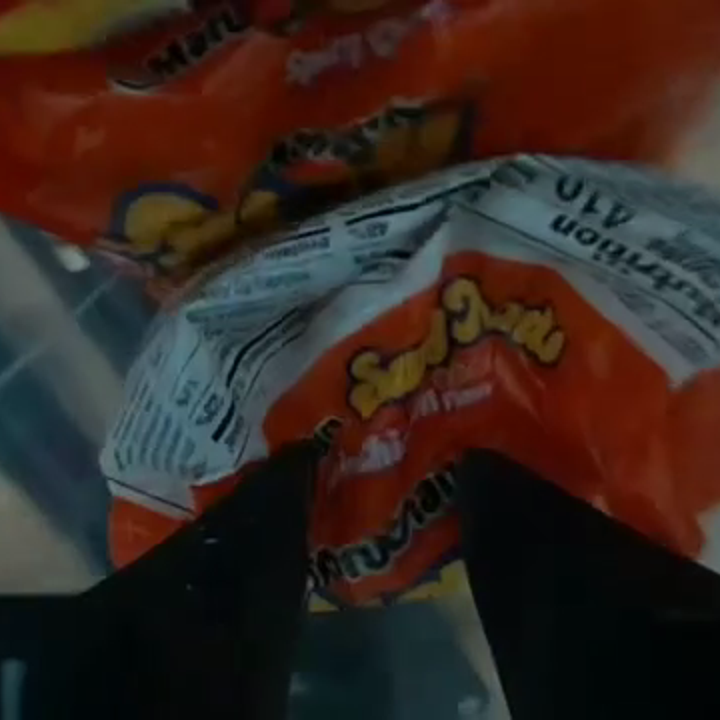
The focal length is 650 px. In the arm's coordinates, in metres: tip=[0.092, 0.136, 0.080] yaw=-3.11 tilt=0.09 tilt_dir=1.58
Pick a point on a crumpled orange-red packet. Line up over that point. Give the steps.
Crumpled orange-red packet: pixel (491, 381)
Going straight down, the gripper lands at: (394, 478)
Offset right in the image ≈ 0.016 m
Offset up in the image ≈ 0.015 m
Image right, in the arm's axes = (cos(yaw), sin(yaw)) = (cos(-3.11), sin(-3.11)) = (-1.000, -0.032)
Image up, in the arm's axes = (-sin(yaw), cos(yaw)) = (0.032, -1.000)
Move = offset right × image right + offset up × image up = 0.016 × (-1.000, -0.032) + 0.015 × (0.032, -1.000) = (-0.016, -0.016) m
New position = tip + move = (0.092, 0.136) + (-0.016, -0.016) = (0.076, 0.120) m
Distance to move = √((-0.016)² + (-0.016)²) = 0.023 m
Lined up before moving (within 0.02 m)? 0.023 ≥ 0.02, so no
